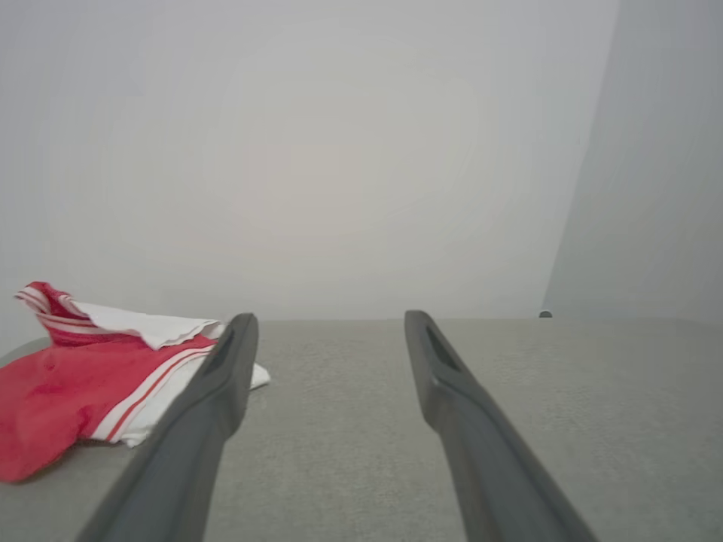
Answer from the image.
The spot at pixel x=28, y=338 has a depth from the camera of 68 cm.
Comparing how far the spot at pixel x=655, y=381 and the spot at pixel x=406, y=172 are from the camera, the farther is the spot at pixel x=406, y=172.
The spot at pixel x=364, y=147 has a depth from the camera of 67 cm.
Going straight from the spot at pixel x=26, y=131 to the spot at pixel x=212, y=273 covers 38 cm.
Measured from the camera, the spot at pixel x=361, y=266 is 74 cm away.
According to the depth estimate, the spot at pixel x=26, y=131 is 56 cm from the camera.
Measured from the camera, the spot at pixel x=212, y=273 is 70 cm away.
